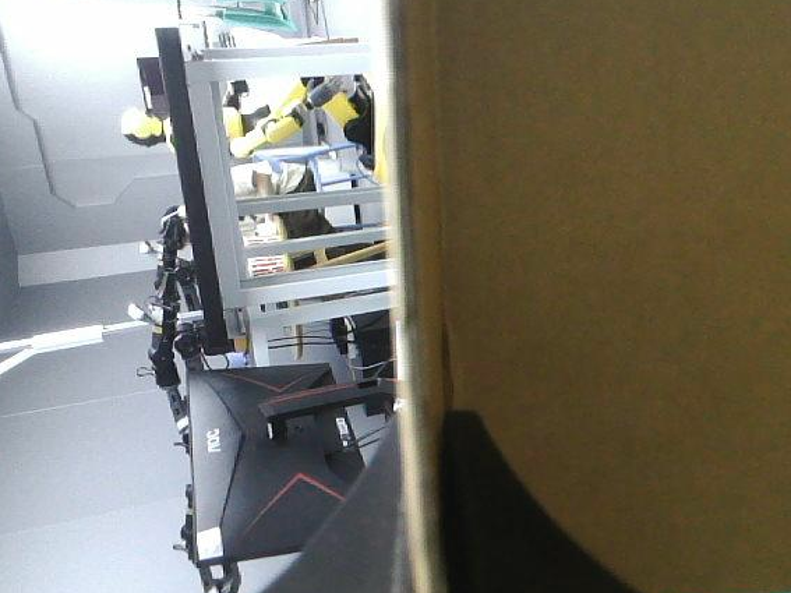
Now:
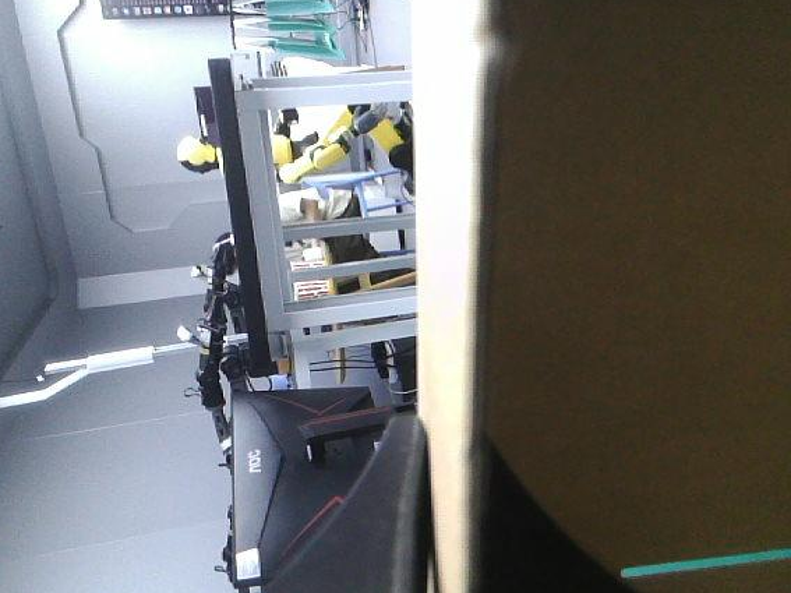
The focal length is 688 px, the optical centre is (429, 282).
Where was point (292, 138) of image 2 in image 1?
[242, 111]
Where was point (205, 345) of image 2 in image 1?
[158, 323]
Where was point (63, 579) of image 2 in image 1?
[15, 564]
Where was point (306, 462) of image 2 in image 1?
[267, 440]
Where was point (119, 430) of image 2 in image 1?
[68, 412]
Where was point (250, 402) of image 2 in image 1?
[207, 381]
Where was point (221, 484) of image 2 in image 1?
[177, 463]
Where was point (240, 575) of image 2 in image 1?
[202, 555]
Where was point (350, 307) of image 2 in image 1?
[307, 283]
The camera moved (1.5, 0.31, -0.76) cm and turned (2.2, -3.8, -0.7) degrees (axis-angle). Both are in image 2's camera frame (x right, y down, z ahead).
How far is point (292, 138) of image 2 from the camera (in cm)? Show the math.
In image 1: (242, 111)
Lens distortion: small
With the camera's turn undone = (242, 111) rotated by (-2.2, 3.8, 0.7) degrees = (293, 139)
Parallax in x = 293 - 292 = 1 px, too small to triangulate
Estimated depth ≈ 345.2 cm
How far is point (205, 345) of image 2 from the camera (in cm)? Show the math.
In image 1: (158, 323)
Lens distortion: small
With the camera's turn undone = (158, 323) rotated by (-2.2, 3.8, 0.7) degrees = (208, 345)
Parallax in x = 208 - 205 = 3 px, too small to triangulate
Estimated depth ≈ 219.8 cm
